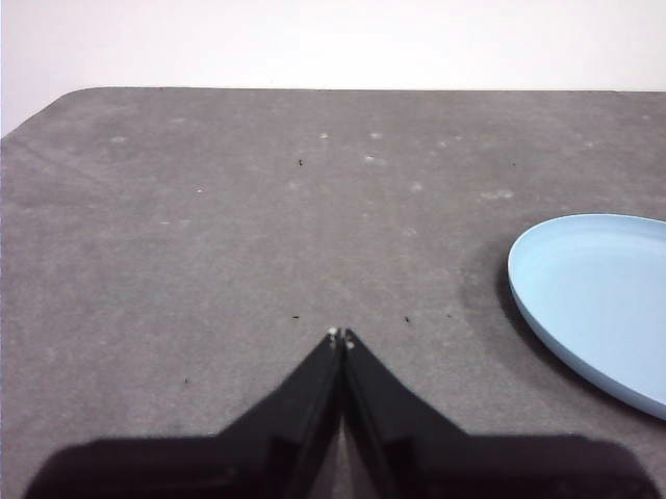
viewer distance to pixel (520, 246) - 344 millimeters.
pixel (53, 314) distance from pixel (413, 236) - 266 millimeters.
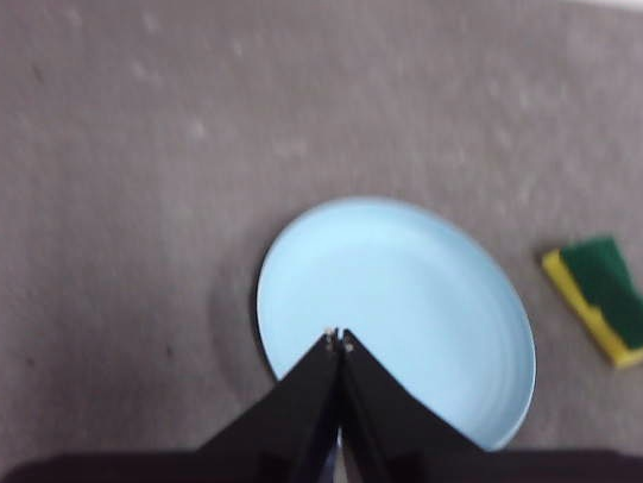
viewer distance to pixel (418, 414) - 89 millimeters.
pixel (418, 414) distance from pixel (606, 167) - 603 millimeters.
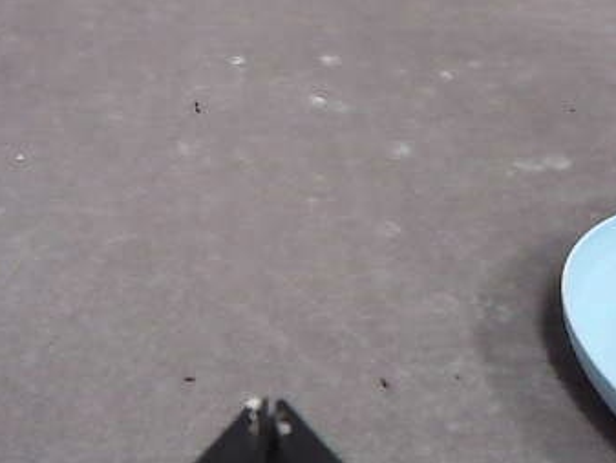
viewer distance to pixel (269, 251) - 381 millimeters.
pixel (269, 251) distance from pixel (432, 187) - 108 millimeters.
